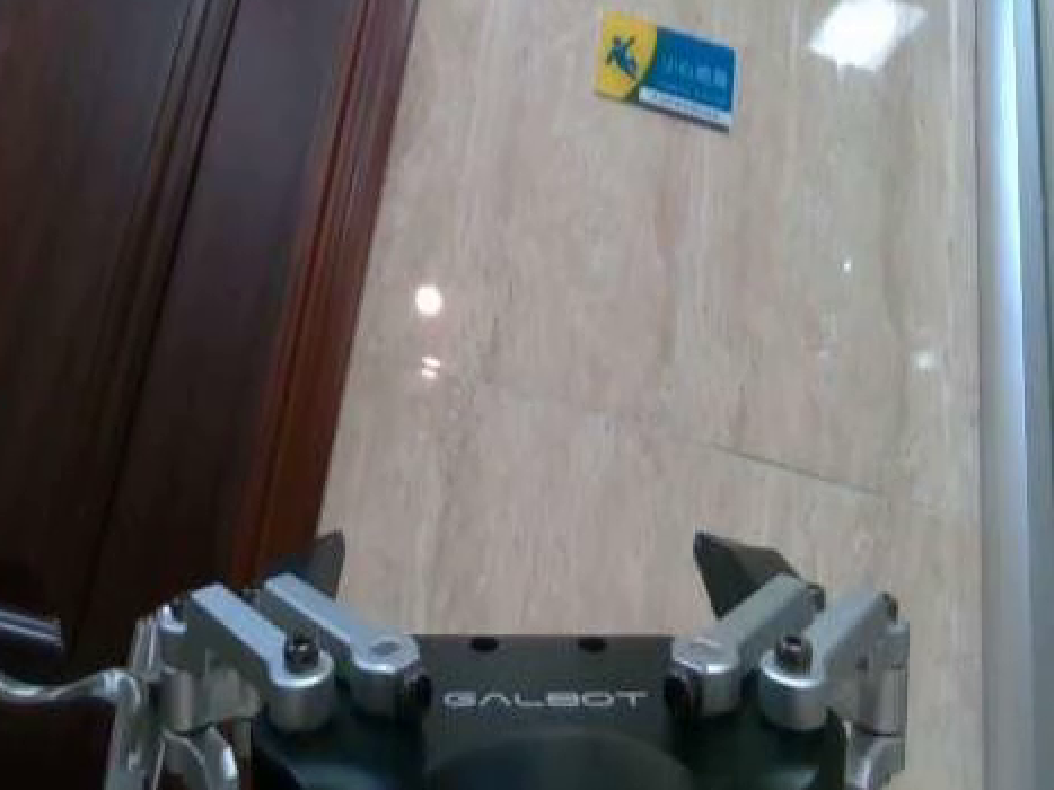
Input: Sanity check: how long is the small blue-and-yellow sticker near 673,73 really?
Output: 122 mm
